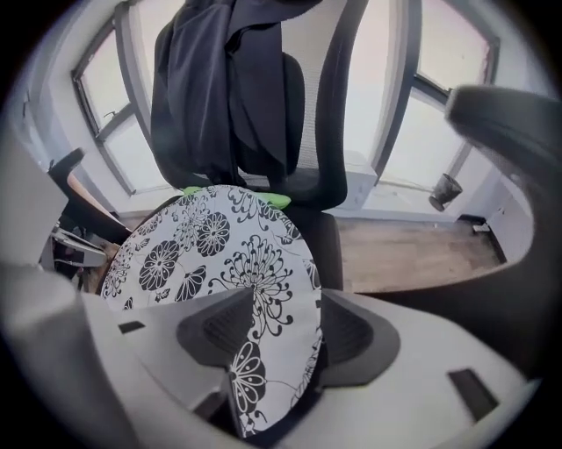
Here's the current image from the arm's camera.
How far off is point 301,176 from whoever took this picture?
8.6 in.
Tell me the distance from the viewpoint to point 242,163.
8.8 in.
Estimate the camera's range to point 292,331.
4.6 in.
